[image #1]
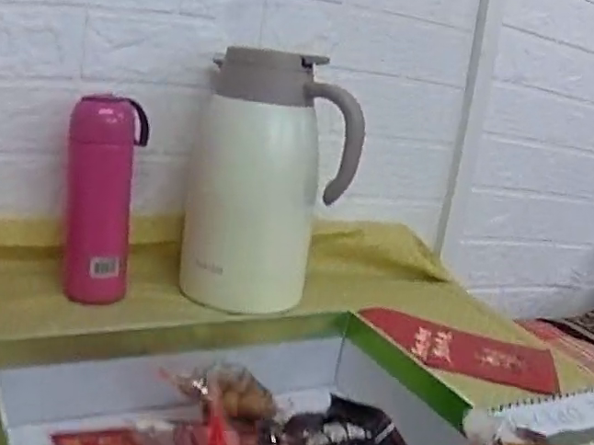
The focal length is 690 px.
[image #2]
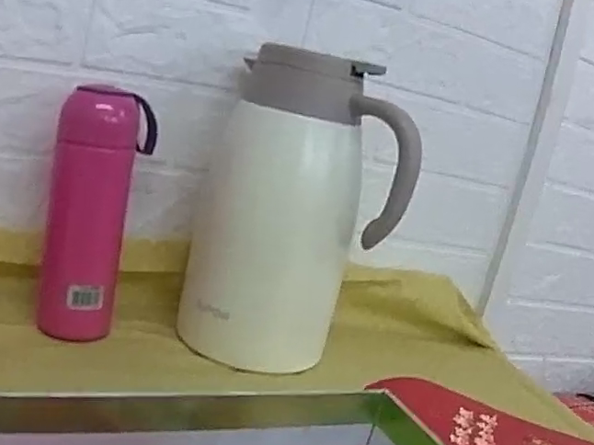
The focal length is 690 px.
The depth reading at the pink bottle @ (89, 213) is 51.1cm.
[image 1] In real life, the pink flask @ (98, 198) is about 20.5cm long.
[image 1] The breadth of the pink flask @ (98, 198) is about 6.4cm.
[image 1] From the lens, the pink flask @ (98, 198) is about 63.2cm away.
